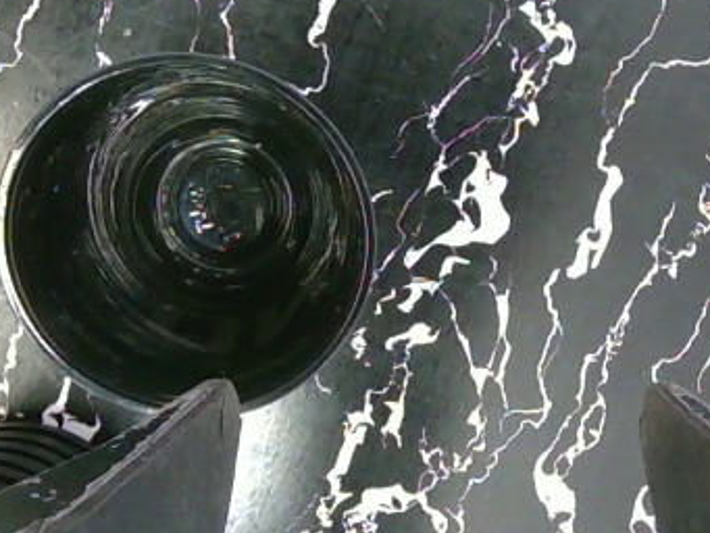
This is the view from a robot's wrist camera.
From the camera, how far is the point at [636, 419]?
The distance between the lens and the point at [636, 419] is 14.7 inches.
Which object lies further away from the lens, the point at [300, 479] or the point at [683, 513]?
Of the point at [300, 479] and the point at [683, 513], the one farther from the camera is the point at [300, 479].
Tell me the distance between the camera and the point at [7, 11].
The point at [7, 11] is at a depth of 13.0 inches.
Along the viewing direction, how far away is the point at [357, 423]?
The estimated depth of the point at [357, 423] from the camera is 14.4 inches.
